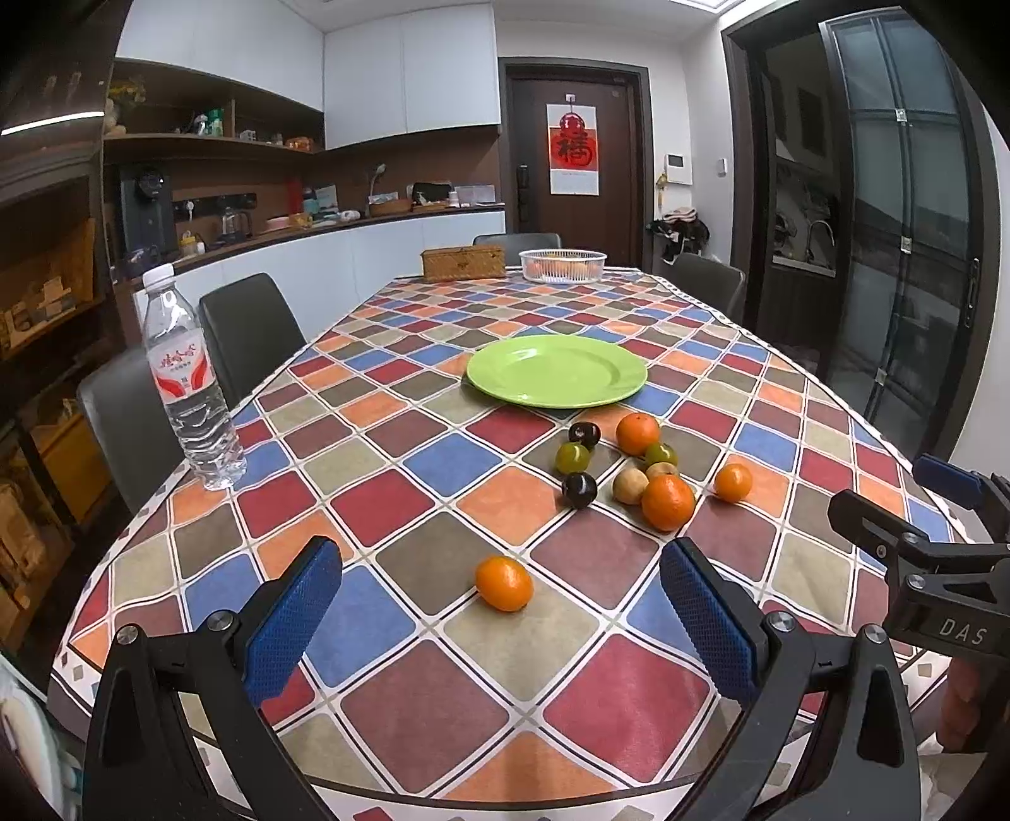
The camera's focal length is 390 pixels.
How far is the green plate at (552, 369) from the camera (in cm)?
46.8
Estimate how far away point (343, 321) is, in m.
0.80
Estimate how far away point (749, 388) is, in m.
0.44
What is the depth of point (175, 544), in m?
0.24
